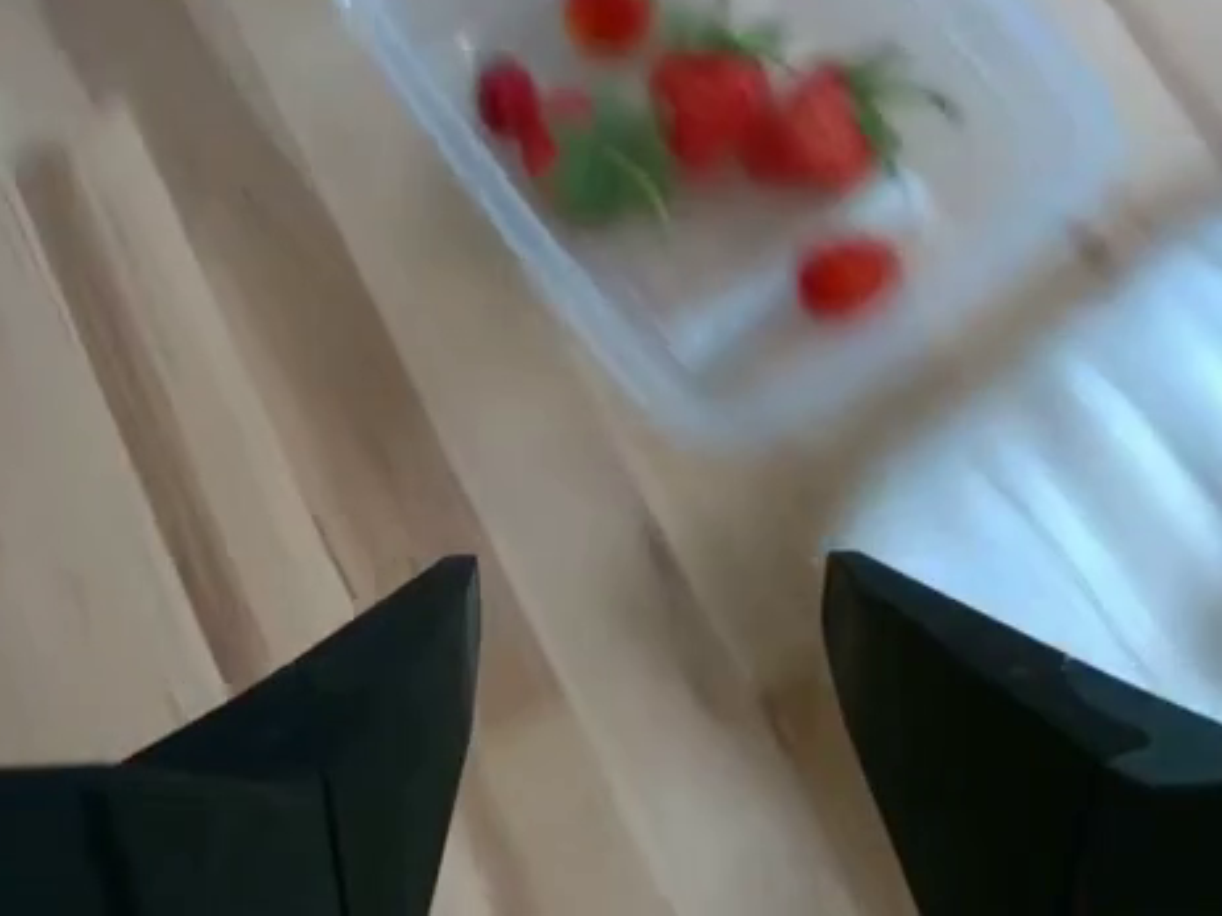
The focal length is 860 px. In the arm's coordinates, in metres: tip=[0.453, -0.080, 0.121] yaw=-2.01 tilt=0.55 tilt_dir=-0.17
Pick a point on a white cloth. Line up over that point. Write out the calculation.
White cloth: pixel (1154, 502)
Where the gripper would land: (701, 592)
Gap right in the picture ≈ 0.102 m
Gap up in the picture ≈ 0.019 m
Picture right, in the arm's axes = (cos(yaw), sin(yaw)) = (cos(-2.01), sin(-2.01)) = (-0.425, -0.905)
Picture up, in the arm's axes = (-sin(yaw), cos(yaw)) = (0.905, -0.425)
Move = gap right · picture right + gap up · picture up = 0.102 · (-0.425, -0.905) + 0.019 · (0.905, -0.425) = (-0.026, -0.100) m
Target = tip + move = (0.453, -0.080) + (-0.026, -0.100) = (0.427, -0.180) m
Length of the move = √((-0.026)² + (-0.100)²) = 0.103 m
Lined up already (within 0.02 m)? 0.103 ≥ 0.02, so no
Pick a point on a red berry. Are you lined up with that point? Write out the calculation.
Red berry: pixel (848, 270)
Where the gripper would land: (701, 592)
Gap right in the picture ≈ 0.041 m
Gap up in the picture ≈ 0.086 m
Picture right, in the arm's axes = (cos(yaw), sin(yaw)) = (cos(-2.01), sin(-2.01)) = (-0.425, -0.905)
Picture up, in the arm's axes = (-sin(yaw), cos(yaw)) = (0.905, -0.425)
Move = gap right · picture right + gap up · picture up = 0.041 · (-0.425, -0.905) + 0.086 · (0.905, -0.425) = (0.060, -0.074) m
Target = tip + move = (0.453, -0.080) + (0.060, -0.074) = (0.513, -0.154) m
Length of the move = √(0.060² + (-0.074)²) = 0.095 m
Lined up (within 0.02 m)? 0.095 ≥ 0.02, so no
